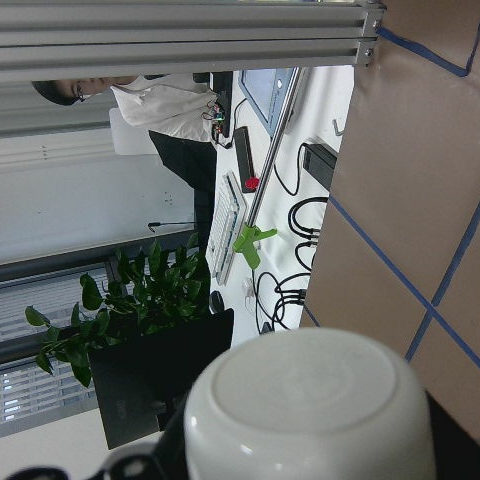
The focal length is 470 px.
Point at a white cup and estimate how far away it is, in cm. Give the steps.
Location: (305, 404)
Endpoints: (187, 404), (427, 404)
Apparent span = 427 − 187 = 240 px
Real span ≈ 6.5 cm
Depth = focal length × real span ÷ apparent span = 470 × 6.5 ÷ 240 = 12.7 cm
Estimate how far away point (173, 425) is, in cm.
12.7
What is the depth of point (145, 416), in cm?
116.7
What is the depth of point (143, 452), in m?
0.110
